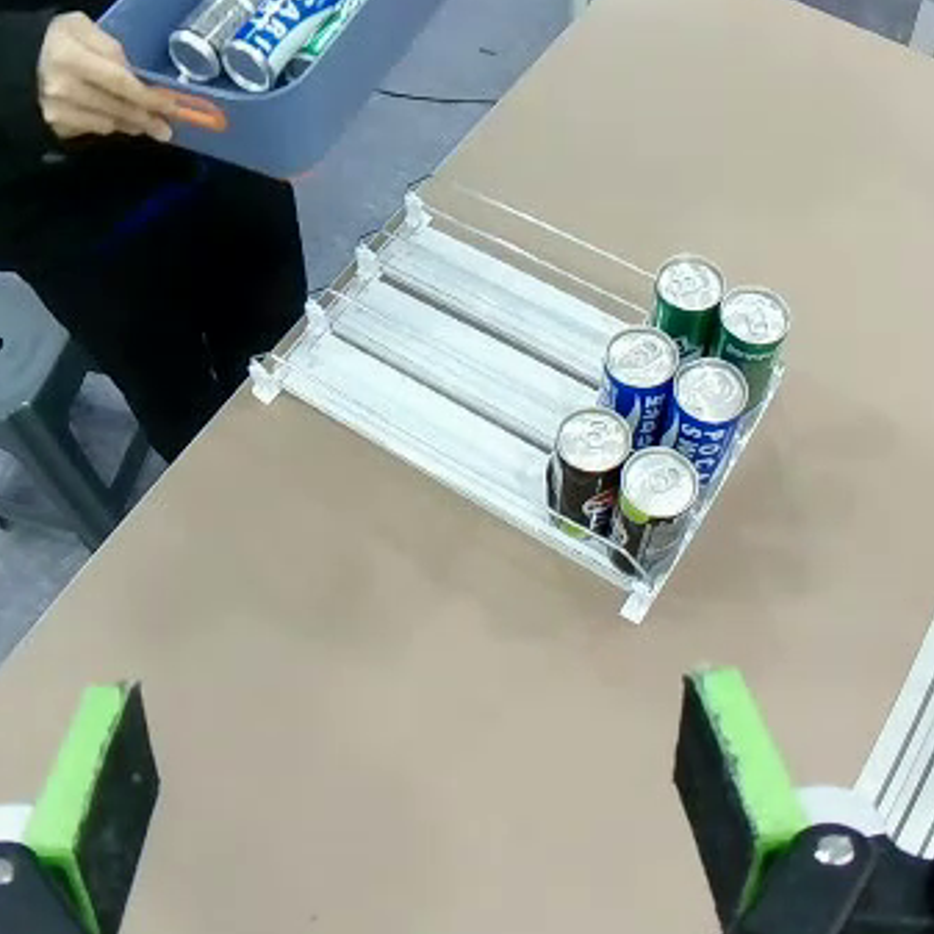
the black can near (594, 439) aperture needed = 0.049 m
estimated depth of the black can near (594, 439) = 0.663 m
